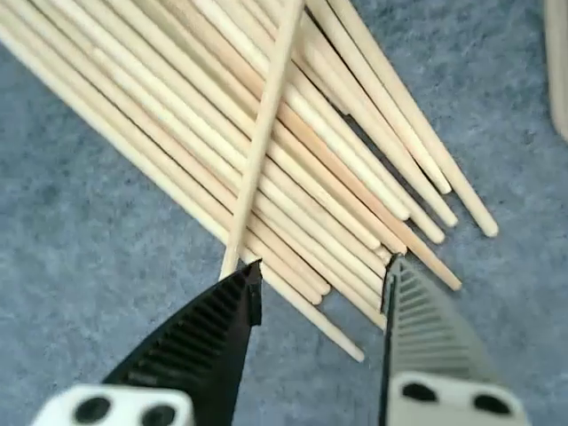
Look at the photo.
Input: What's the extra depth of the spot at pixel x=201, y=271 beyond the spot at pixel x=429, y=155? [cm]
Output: 2.4 cm more distance.
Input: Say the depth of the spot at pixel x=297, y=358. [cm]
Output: Roughly 18.4 cm from the viewpoint.
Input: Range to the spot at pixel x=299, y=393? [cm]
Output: Depth: 19.2 cm.
